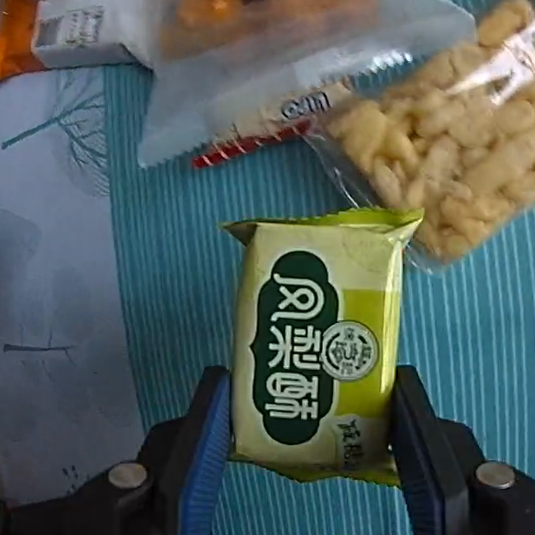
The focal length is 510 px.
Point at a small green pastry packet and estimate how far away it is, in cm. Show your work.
Position in the image: (321, 340)
Edges: (317, 477), (323, 217)
Size in pixels = √((323 - 317)² + (477 - 217)²) = 260 px
True size ≈ 6.0 cm
Depth = focal length × true size / size in pixels = 510 × 6.0 / 260 = 11.8 cm
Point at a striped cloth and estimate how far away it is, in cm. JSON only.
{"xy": [514, 324], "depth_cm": 17.2}
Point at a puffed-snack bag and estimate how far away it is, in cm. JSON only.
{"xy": [465, 143], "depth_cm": 15.6}
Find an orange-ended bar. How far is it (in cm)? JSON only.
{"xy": [61, 31], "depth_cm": 21.2}
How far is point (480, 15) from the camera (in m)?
0.171
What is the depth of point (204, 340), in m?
0.212
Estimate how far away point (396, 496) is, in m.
0.188
